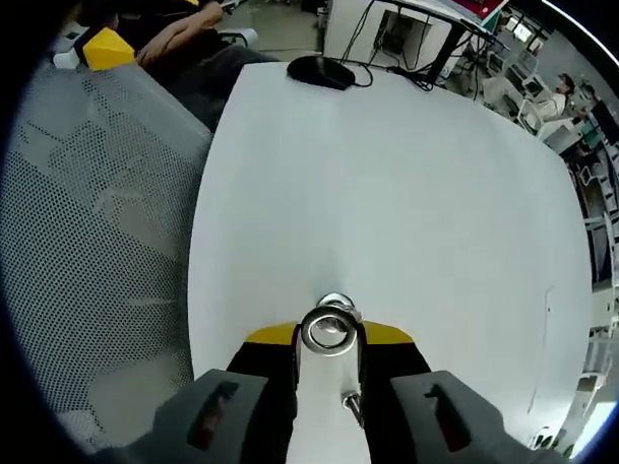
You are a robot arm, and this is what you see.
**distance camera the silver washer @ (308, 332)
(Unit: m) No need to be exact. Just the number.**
0.12

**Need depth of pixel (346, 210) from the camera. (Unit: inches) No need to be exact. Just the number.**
9

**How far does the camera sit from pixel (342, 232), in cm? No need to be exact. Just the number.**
21

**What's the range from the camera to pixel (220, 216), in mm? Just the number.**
208

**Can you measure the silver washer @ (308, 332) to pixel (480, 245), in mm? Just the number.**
250

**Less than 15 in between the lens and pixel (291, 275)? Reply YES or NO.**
YES

